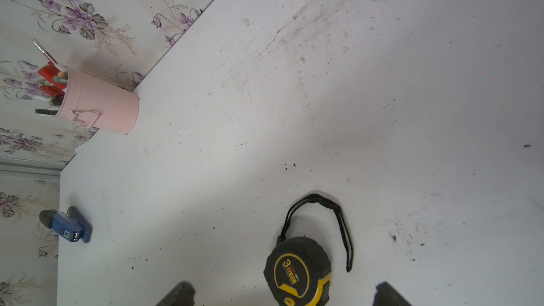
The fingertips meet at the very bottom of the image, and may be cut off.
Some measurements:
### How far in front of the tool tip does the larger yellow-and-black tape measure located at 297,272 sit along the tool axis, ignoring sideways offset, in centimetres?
7.9

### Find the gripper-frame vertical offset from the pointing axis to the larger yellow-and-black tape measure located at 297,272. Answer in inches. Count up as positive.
-3.2

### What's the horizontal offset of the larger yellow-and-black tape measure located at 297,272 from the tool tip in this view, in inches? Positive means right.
+0.6

